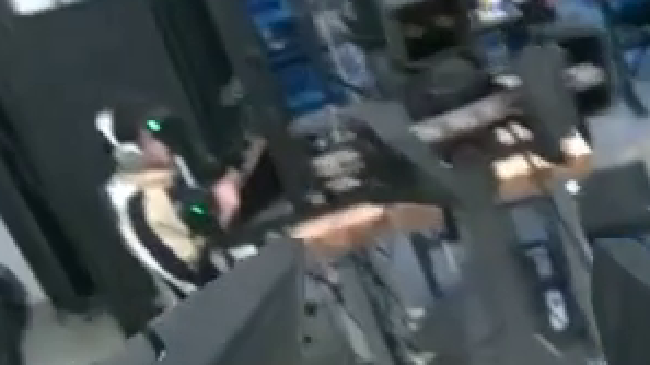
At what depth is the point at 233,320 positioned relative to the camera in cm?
8.0

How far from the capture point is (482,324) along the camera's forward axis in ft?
2.39

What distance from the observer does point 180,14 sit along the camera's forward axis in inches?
137.45

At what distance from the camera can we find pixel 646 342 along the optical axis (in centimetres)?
8.6

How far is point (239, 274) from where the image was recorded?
0.312 ft

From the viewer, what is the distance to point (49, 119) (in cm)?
73.1

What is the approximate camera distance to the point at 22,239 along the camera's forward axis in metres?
4.63
